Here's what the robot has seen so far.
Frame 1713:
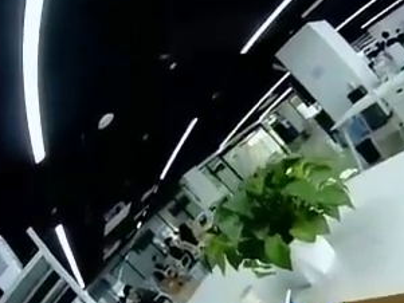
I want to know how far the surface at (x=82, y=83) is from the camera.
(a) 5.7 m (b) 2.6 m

(b)

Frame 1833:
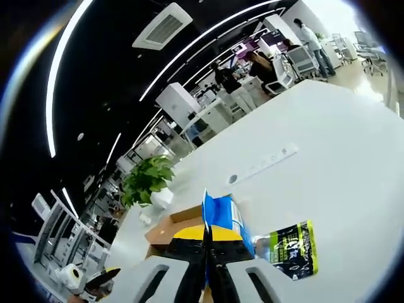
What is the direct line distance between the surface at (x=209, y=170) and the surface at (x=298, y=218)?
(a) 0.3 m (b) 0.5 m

(b)

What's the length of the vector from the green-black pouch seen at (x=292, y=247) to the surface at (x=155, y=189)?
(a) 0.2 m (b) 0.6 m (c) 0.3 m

(b)

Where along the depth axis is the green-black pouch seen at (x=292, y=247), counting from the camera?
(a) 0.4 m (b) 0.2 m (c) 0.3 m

(b)

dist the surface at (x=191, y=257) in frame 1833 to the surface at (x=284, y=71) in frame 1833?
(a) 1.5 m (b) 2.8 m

(b)

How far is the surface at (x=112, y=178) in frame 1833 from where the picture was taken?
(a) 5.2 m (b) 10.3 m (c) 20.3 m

(a)

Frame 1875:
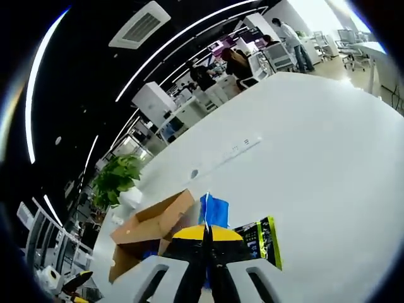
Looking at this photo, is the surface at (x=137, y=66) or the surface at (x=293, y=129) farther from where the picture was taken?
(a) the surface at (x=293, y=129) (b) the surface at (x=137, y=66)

(b)

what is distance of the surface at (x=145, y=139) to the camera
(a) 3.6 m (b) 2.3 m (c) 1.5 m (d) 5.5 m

(d)

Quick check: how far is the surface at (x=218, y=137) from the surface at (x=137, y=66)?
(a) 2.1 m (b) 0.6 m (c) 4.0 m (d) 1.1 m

(c)

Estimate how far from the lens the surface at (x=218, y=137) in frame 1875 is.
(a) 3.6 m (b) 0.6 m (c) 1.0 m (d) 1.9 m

(b)

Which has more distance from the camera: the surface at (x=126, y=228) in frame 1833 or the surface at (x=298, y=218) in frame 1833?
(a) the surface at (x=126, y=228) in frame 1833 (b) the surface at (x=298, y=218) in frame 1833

(a)

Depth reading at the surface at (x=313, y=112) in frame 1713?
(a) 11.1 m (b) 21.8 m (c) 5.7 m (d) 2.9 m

(c)

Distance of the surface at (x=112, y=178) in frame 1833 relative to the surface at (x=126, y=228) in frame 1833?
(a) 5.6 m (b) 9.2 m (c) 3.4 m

(a)

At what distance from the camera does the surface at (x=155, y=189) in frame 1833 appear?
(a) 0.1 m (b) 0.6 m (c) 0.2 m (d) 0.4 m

(b)

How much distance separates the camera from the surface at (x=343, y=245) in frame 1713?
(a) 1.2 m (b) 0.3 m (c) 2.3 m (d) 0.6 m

(d)

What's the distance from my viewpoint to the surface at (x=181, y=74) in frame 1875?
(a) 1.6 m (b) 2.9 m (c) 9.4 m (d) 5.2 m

(d)

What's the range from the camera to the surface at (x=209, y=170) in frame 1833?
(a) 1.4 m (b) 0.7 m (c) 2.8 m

(b)

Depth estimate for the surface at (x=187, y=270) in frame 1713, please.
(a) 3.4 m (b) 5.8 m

(b)

